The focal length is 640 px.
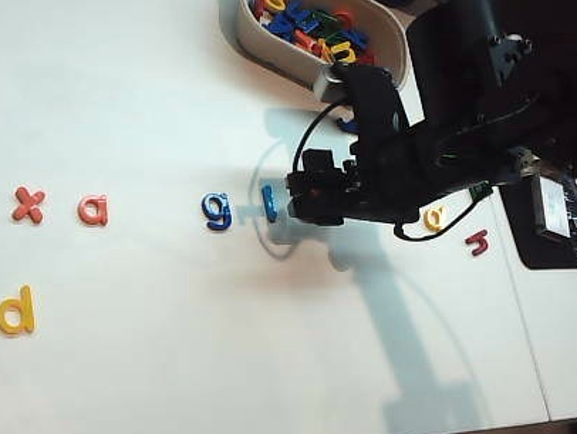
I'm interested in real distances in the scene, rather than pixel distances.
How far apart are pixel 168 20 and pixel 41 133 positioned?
0.574 feet

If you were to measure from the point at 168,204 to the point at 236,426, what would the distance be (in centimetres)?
18.4

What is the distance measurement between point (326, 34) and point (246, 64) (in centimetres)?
10.0

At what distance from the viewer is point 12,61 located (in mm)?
504

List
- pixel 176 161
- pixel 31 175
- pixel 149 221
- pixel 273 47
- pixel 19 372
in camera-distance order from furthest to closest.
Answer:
pixel 273 47 > pixel 176 161 > pixel 149 221 > pixel 31 175 > pixel 19 372

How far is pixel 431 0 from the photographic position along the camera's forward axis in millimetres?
819

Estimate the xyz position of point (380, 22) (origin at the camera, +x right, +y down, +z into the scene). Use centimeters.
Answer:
(9.5, -20.2, 68.9)

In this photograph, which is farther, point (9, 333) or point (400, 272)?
point (400, 272)

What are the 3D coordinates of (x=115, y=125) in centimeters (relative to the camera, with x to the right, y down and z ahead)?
(-14.1, -7.4, 52.8)

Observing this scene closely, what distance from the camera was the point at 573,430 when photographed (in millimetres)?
1709

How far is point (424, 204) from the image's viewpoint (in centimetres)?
47.8

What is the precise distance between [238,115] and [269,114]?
0.113 feet

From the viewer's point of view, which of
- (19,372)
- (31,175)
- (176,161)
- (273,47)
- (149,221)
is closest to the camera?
(19,372)

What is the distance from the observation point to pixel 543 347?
26.76 inches

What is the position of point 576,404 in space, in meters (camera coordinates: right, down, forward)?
(0.297, 0.195, 0.671)

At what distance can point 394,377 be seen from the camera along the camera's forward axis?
0.57 metres

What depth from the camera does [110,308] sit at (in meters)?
0.47

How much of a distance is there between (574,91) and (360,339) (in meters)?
0.29

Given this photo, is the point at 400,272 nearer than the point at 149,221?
No

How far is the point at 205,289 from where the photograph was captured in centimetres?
51.0

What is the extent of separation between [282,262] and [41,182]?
0.673ft

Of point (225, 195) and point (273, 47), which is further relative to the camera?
point (273, 47)

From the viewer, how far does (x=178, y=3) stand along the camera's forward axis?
613 mm
